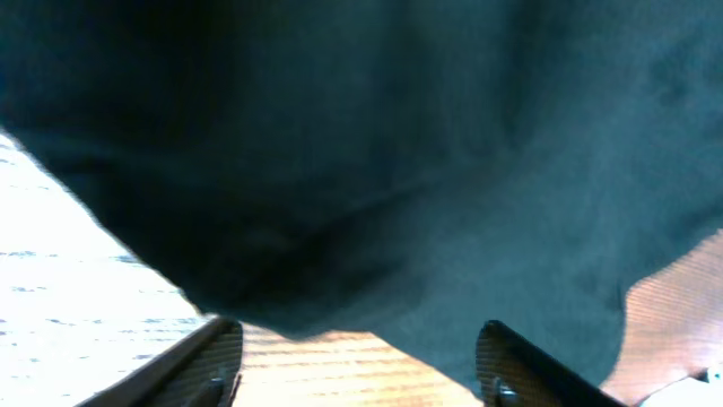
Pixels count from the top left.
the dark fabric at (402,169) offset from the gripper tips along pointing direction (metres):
0.027
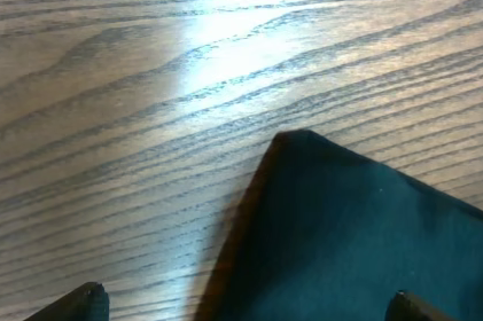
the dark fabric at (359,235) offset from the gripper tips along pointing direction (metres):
0.089
